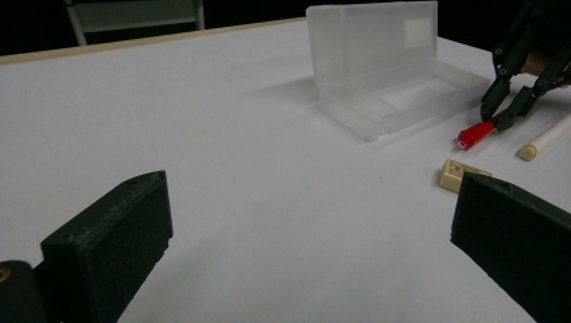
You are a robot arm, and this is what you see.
Prompt: Estimate how far the spot at pixel (198, 47) lies from the case at (389, 72) in the physical scene. Use mm. Tell me briefly.
Response: Estimated: 266 millimetres.

Prompt: Find the depth of the spot at pixel (296, 294). Use mm. Tell me briefly.
Response: Maybe 142 millimetres.

Prompt: is the spot at pixel (416, 121) more distant from the lens than the case at (389, 72)
Yes or no?
Response: No

Prompt: Which one is farther, camera-wise: the spot at pixel (61, 102) or the spot at pixel (204, 294)? Tell me briefly.
Response: The spot at pixel (61, 102).

Prompt: ok so the spot at pixel (303, 201) and the spot at pixel (198, 47), which one is further away from the camera in this shot
Tell me briefly.
Response: The spot at pixel (198, 47) sits farther back.

Prompt: what depth is the spot at pixel (187, 136) at
Use mm. Tell me briefly.
Response: Around 241 millimetres.

